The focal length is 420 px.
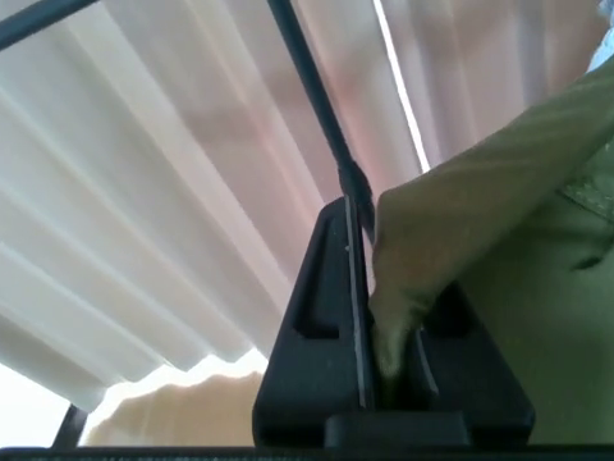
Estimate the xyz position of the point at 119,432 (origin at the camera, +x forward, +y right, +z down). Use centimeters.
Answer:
(141.6, -62.4, 67.5)

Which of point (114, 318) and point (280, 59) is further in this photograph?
point (114, 318)

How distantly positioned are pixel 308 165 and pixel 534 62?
0.398 metres

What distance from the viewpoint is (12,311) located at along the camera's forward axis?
1.111 m

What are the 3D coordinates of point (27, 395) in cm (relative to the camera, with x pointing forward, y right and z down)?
(142.2, -92.4, 54.6)

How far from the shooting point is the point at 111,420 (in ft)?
4.784

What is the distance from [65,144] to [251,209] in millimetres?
334

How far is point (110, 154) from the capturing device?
2.441ft

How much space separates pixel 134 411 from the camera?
1.444 meters

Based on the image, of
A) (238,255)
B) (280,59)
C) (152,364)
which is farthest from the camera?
(152,364)

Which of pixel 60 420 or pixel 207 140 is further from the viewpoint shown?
pixel 60 420

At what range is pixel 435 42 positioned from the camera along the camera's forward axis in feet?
1.927

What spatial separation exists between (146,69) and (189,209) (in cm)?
28.2

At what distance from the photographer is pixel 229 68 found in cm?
63.0

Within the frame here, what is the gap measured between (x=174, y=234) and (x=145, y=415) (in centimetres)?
85.3

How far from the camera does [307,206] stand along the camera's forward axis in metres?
0.817

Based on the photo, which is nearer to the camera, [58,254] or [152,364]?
[58,254]

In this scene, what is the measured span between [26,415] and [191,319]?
77.8 centimetres

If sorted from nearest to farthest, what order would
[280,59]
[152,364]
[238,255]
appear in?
[280,59], [238,255], [152,364]

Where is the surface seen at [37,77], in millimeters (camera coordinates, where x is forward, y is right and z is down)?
(646, -405, -231)

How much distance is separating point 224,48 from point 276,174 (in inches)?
9.47

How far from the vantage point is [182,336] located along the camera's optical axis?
1168 millimetres

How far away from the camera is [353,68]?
2.017ft
